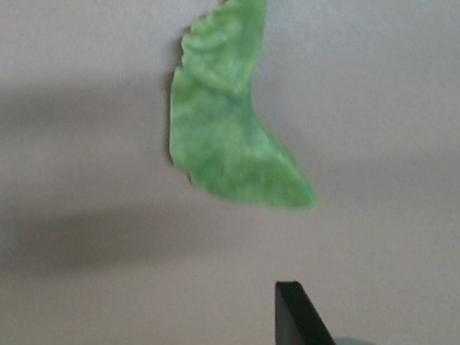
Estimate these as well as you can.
Which one, up or down in the camera frame, makes the tool point straight at the green wrinkly lettuce at (230, 155)? Up in the wrist-cam view.
To get my fingers lined up with the green wrinkly lettuce at (230, 155), which way and how far do I move sideways? Approximately 0.050 meters to the right.
distance camera the green wrinkly lettuce at (230, 155) Approximately 0.285 meters.
